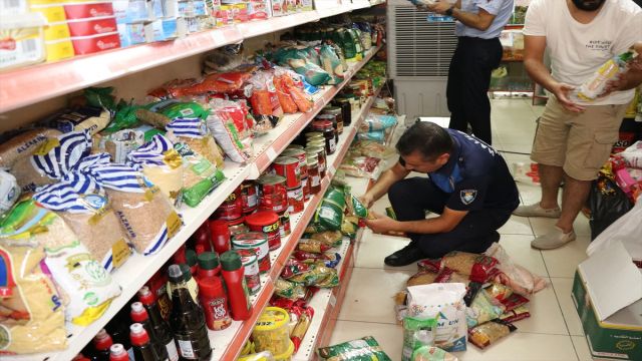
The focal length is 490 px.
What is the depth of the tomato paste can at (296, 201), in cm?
232.7
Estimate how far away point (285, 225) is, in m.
2.101
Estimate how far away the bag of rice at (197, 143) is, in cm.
154.4
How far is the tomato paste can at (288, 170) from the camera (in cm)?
224.0
